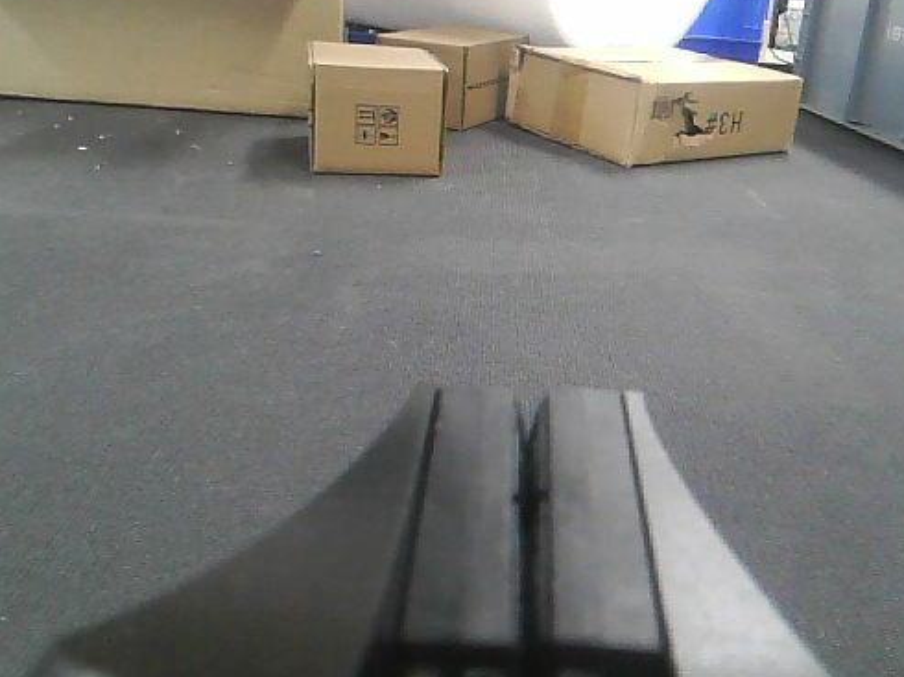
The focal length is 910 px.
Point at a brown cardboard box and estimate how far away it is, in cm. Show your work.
Pixel: (375, 95)
Opposite edges: (313, 107), (442, 110)
Size in the image = √((442 - 313)² + (110 - 107)²) = 129 px
Physical size ≈ 10.8 cm
Distance from the camera = focal length × physical size / size in the image = 910 × 10.8 / 129 = 76.2 cm
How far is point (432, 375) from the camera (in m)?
0.46
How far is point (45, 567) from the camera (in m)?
0.31
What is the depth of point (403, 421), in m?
0.11
